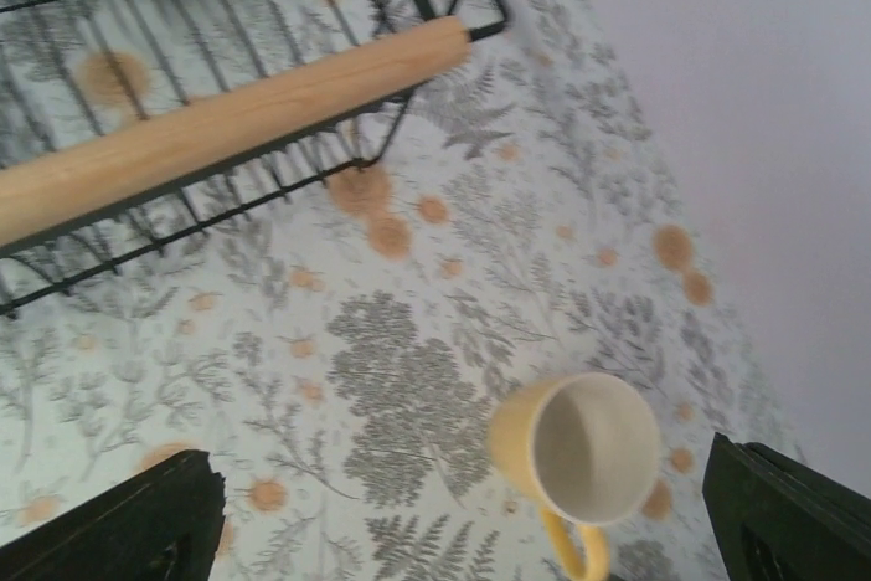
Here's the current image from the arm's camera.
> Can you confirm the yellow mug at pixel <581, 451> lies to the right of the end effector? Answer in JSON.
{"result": true}
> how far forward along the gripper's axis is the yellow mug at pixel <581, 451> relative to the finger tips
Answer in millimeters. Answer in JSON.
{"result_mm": 188}
